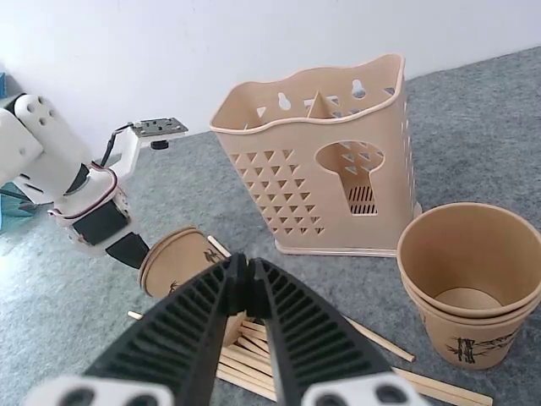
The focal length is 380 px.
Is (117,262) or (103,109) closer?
(117,262)

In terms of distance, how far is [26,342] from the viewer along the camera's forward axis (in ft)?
1.402

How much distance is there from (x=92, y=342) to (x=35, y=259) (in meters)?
0.222

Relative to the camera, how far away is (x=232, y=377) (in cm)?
31.3

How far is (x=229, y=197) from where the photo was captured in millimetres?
493

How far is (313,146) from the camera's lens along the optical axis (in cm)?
27.7

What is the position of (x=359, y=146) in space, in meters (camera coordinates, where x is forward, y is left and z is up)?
(0.354, -0.075, 0.053)

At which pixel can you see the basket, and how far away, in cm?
(313, 194), 31.7 cm

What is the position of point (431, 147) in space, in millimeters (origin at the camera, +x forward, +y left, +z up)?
(431, -172, 63)

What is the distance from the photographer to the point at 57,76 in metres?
0.607

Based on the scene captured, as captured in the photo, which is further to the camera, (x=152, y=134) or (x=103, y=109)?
(x=103, y=109)

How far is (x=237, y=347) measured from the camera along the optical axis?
13.03 inches

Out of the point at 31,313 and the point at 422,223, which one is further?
the point at 31,313

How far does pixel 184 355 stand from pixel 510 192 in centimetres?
35.9

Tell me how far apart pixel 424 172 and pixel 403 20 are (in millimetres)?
224

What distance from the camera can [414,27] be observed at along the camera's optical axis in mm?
503

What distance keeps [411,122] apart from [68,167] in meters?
0.383

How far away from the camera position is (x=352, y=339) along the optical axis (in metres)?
0.092
